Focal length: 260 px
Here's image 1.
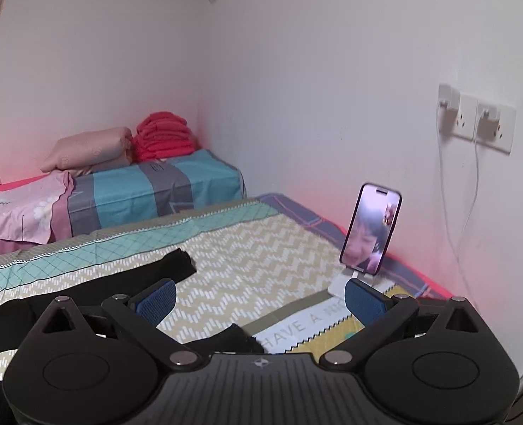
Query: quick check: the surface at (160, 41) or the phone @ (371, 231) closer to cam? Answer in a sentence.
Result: I'd say the phone @ (371, 231).
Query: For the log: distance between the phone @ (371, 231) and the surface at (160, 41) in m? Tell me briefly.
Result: Roughly 1.627 m in a straight line.
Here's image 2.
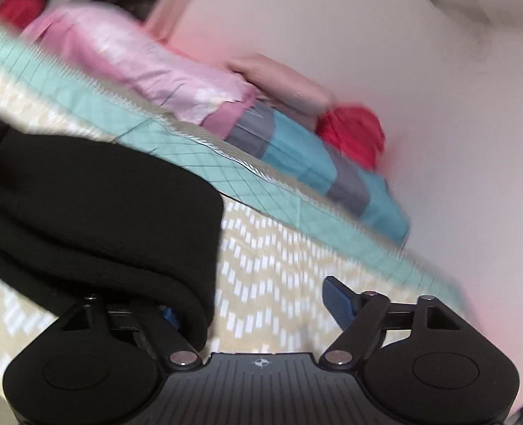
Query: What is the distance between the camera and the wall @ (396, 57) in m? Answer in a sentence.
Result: That's 1.158 m.
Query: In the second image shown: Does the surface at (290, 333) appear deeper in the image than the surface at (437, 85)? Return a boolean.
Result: False
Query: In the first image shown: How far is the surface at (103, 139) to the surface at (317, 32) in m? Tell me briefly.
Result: Somewhere around 1.099 m.
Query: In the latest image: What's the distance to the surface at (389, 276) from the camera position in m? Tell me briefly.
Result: About 0.350 m from the camera.
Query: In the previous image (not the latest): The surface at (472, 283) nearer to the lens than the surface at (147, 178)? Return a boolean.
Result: True
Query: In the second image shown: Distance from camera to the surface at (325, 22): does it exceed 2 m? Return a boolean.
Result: False
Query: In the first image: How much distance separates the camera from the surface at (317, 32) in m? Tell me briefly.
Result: 0.689 m from the camera.
